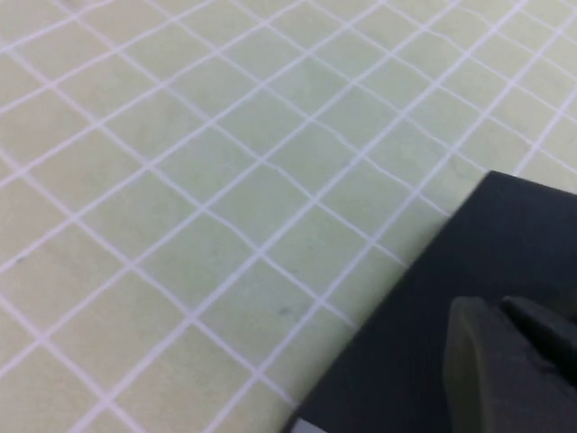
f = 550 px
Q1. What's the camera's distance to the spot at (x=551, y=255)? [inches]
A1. ~10.0 inches

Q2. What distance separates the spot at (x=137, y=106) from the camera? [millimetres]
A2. ~311 millimetres

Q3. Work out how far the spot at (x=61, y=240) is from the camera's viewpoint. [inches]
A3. ~10.1 inches

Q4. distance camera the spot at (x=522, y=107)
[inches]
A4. ~14.9 inches

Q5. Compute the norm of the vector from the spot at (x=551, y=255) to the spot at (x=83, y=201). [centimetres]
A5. ~22.4 centimetres

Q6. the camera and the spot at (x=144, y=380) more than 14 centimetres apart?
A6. yep

